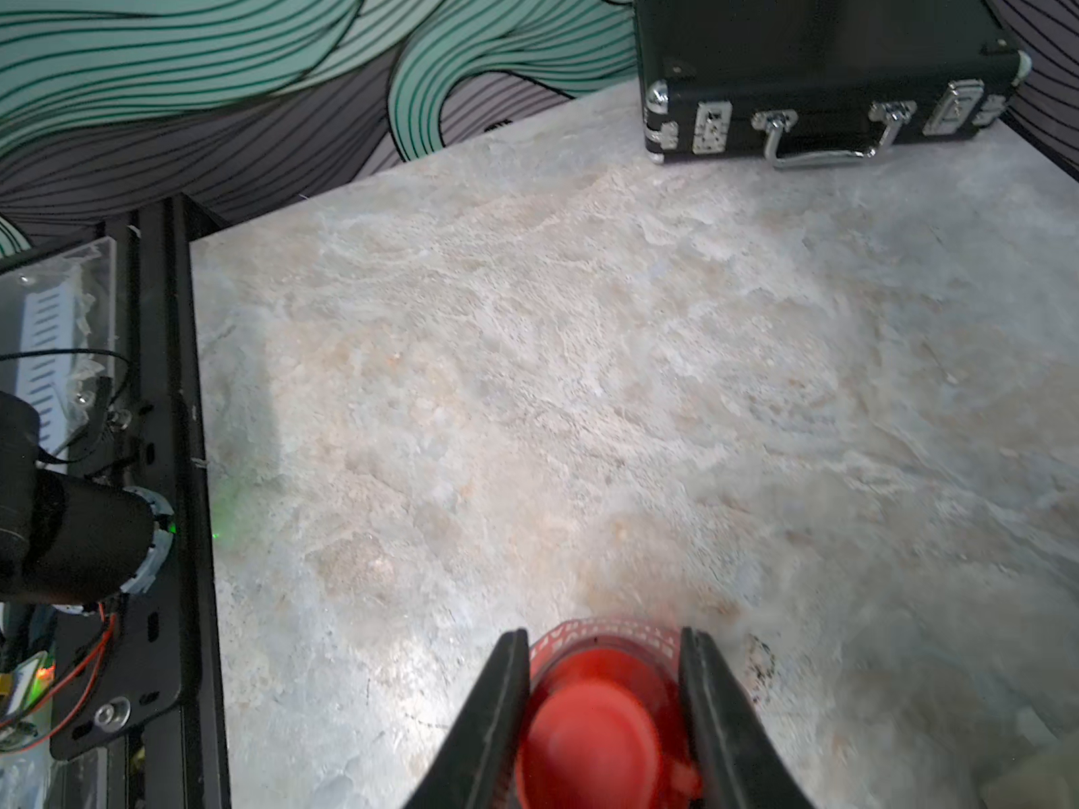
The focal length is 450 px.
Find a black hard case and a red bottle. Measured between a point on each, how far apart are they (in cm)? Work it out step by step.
Black hard case: pixel (815, 57), depth: about 36.8 cm
Red bottle: pixel (604, 754), depth: about 7.2 cm
Difference across the image: about 35.7 cm
Depth difference = 36.8 - 7.2 = 29.6 cm
Straight-line distance = sqrt(difference across the image^2 + depth difference^2) = sqrt(35.7^2 + 29.6^2) = 46.4 cm
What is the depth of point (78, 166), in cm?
38.5
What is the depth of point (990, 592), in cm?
26.2
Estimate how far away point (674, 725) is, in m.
0.079
